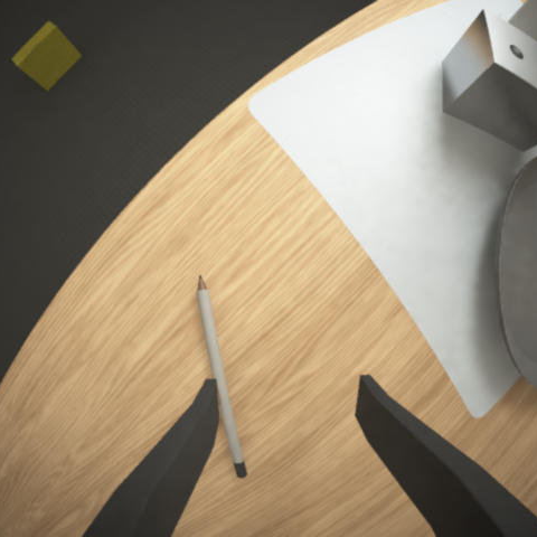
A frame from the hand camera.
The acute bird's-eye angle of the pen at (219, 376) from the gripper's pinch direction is 81°.
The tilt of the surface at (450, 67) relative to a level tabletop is 90°.
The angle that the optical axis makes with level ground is 89°.
